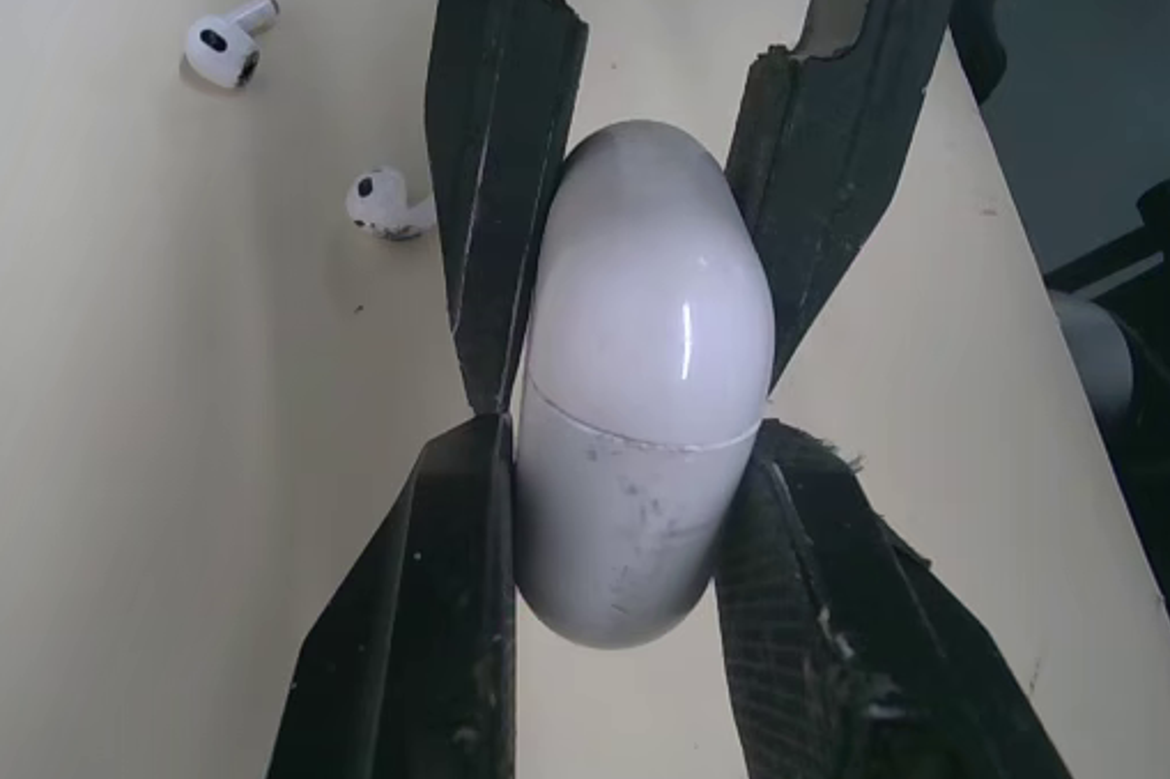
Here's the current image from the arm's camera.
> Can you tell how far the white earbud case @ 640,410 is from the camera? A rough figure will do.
0.07 m
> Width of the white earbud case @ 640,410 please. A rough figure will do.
0.02 m
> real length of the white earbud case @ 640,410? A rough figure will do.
0.05 m
